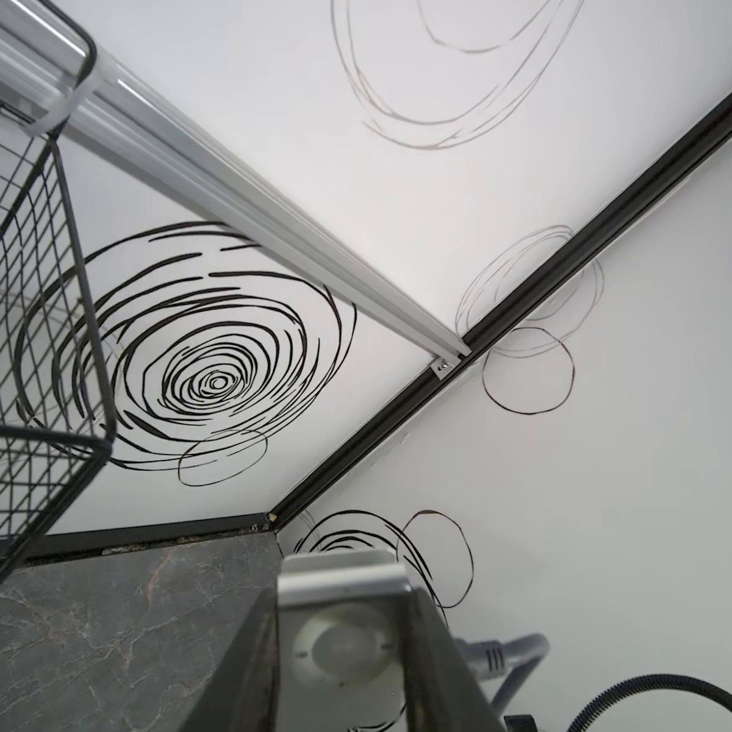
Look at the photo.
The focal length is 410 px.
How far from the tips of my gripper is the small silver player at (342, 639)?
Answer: 0.013 metres.
